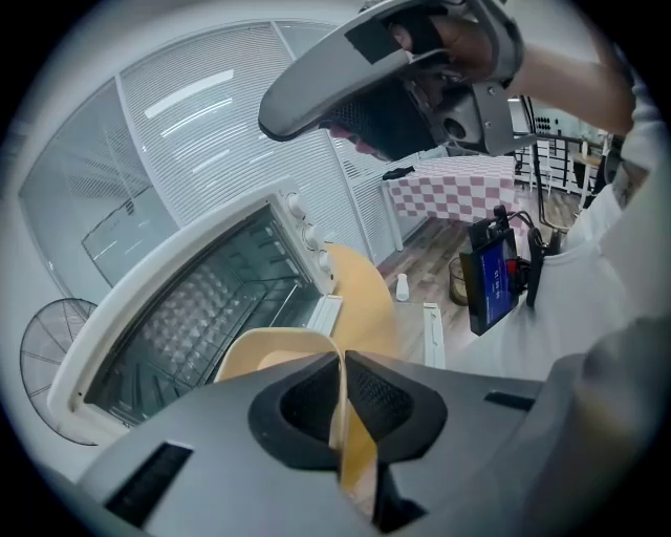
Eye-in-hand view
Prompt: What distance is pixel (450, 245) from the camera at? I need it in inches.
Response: 55.1 inches

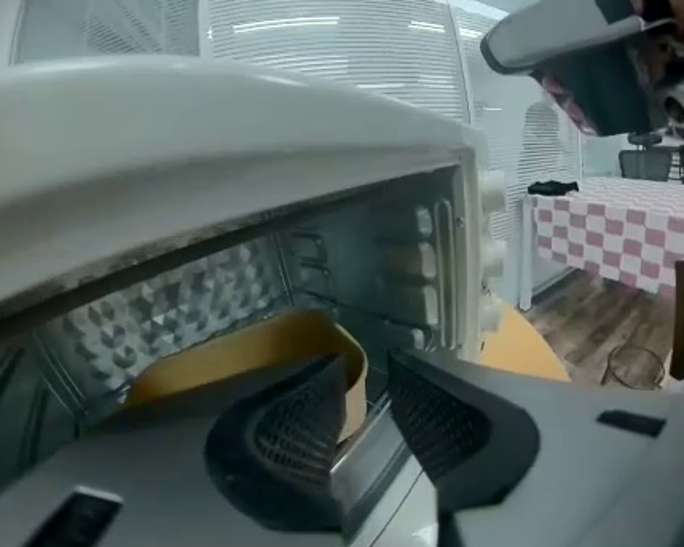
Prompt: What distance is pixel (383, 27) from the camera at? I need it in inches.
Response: 25.2 inches

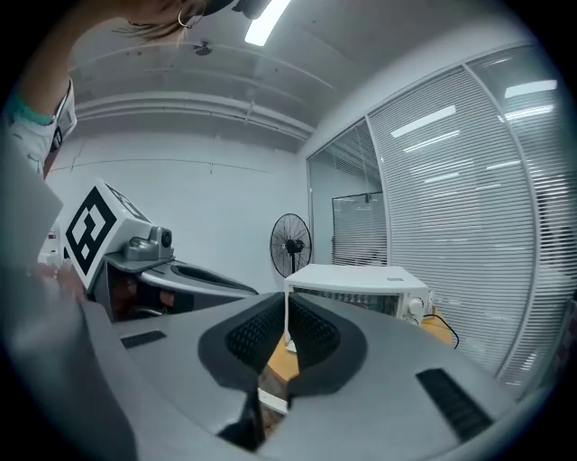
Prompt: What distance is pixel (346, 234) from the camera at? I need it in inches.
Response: 53.8 inches

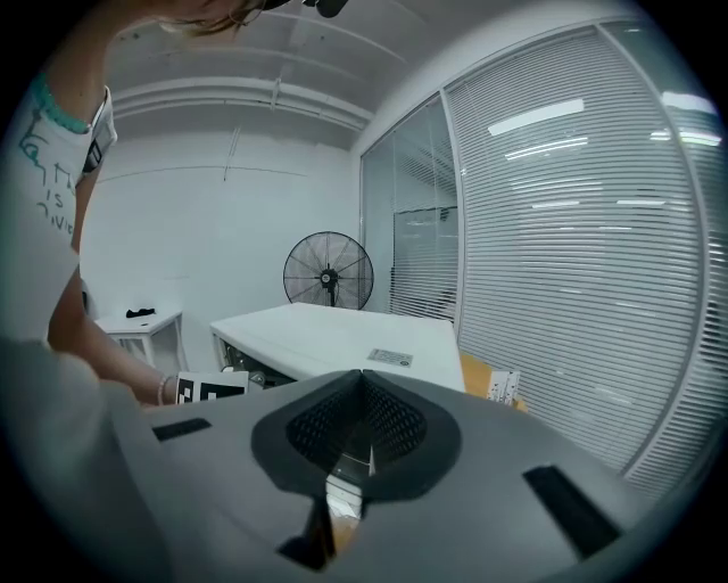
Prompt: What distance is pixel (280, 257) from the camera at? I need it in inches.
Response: 60.4 inches

